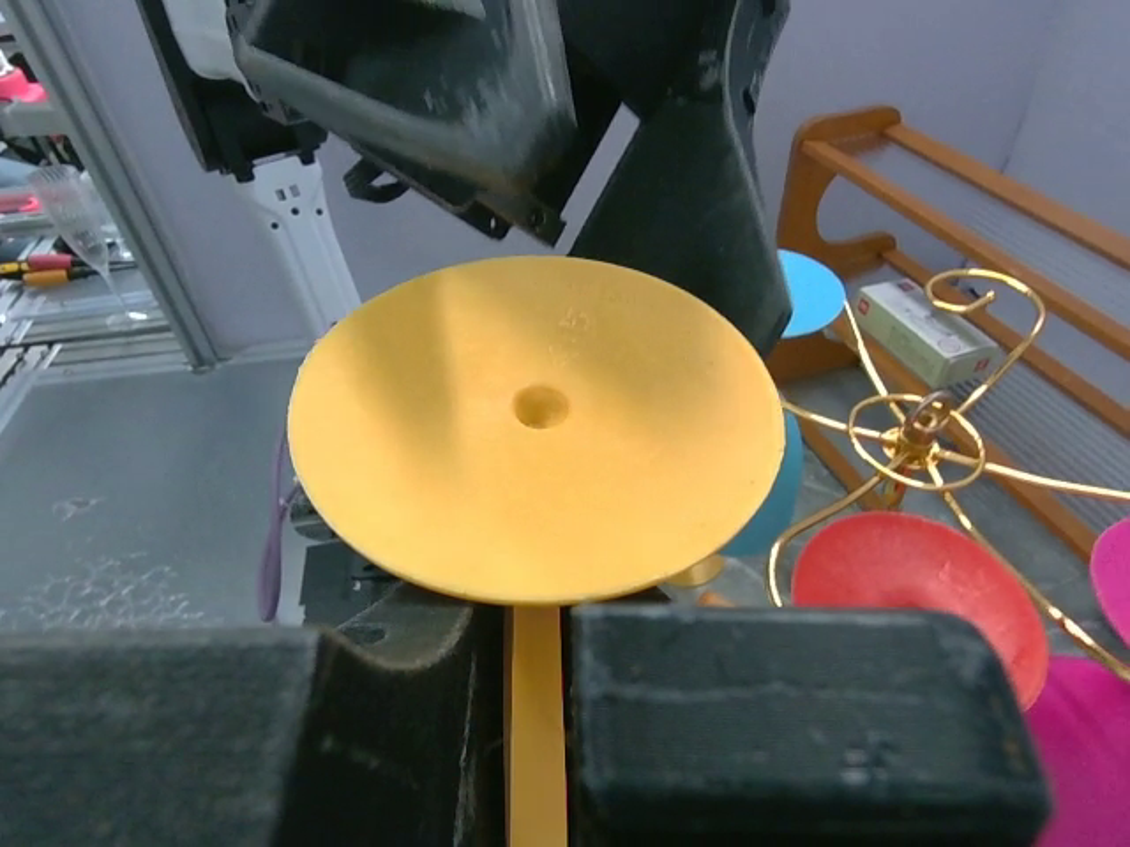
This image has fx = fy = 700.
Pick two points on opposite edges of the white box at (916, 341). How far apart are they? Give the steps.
True size: about 5.7 cm
Edge pixels: (900, 360), (943, 311)
Apparent size = sqrt((943 - 900)^2 + (360 - 311)^2) = 65 px
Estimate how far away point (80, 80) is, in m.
0.648
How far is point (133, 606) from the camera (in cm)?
61.7
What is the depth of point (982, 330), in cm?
61.5
